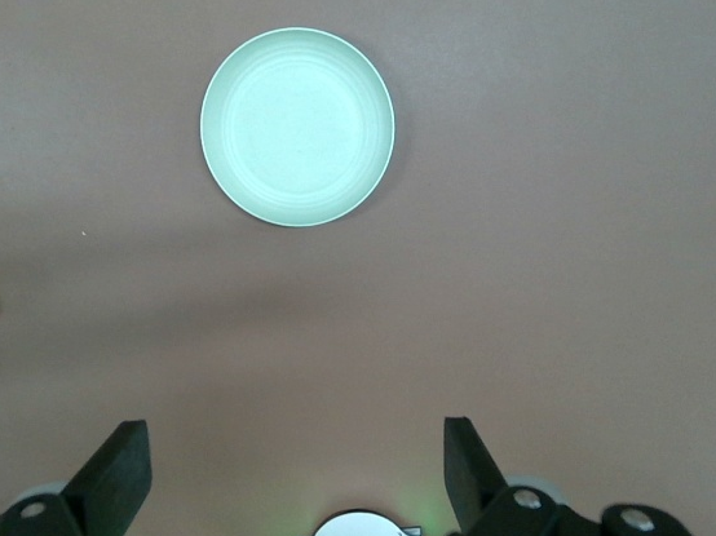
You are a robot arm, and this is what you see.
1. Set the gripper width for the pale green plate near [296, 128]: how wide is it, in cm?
About 22.9 centimeters across.
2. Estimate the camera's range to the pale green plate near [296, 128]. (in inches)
Roughly 23.5 inches from the viewpoint.
